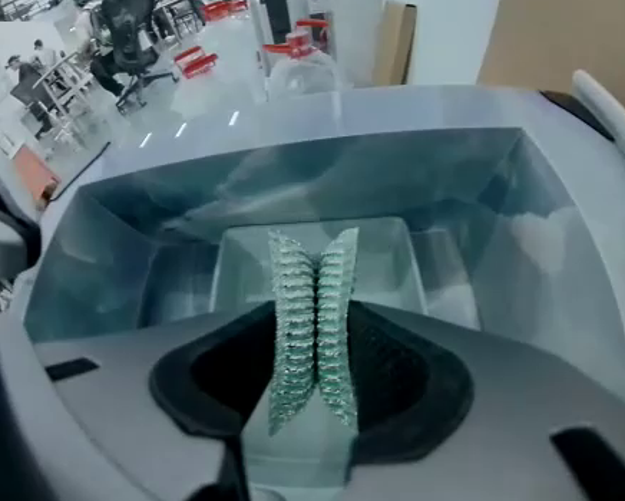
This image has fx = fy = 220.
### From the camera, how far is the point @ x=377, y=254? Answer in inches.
about 7.7 in

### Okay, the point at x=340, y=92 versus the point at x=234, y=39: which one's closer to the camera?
the point at x=340, y=92

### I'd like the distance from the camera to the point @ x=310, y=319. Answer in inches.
about 3.9 in

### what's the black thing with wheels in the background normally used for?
sitting on

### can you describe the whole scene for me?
two ribbed, greenish translucent fingers point into a grey container with sloped sides and a paler rectangular area in the middle. behind it is a bright room with a shiny pale floor, a black office chair, some red items and a few people off to the left. there's also some brown board-like material near the wall.

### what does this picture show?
a close-up from a gripper with two ribbed, pale green fingers held together over a grey bin-like container, with a bright workspace behind it.

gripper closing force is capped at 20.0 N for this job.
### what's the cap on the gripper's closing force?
the closing force is capped at 20.0 N.

